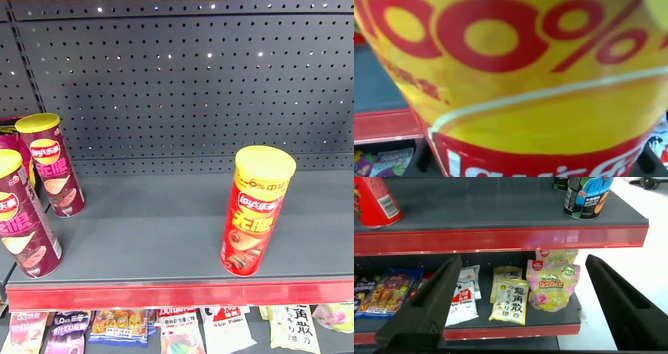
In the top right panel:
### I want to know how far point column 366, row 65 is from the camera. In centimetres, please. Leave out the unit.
41.3

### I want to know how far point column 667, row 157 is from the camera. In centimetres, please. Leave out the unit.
73.0

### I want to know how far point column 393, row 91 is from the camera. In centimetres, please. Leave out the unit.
36.3

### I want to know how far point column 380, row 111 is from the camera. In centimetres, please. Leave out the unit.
34.0

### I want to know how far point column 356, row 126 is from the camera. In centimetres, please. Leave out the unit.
34.3

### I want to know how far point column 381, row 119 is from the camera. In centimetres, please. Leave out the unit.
34.1

